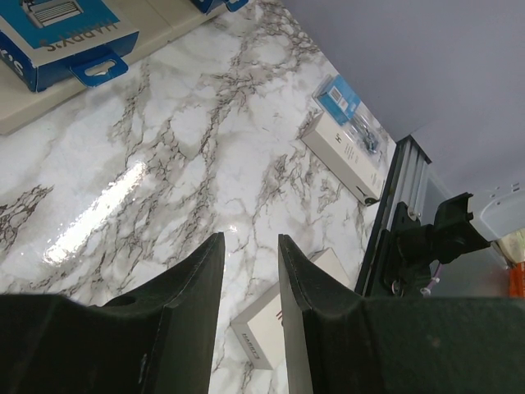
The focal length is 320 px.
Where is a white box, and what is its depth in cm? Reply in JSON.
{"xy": [325, 137], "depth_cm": 50.4}
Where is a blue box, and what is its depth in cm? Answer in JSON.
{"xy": [334, 94], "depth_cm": 58.5}
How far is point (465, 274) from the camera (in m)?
0.720
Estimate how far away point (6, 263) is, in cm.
24.8
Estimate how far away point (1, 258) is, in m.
0.247
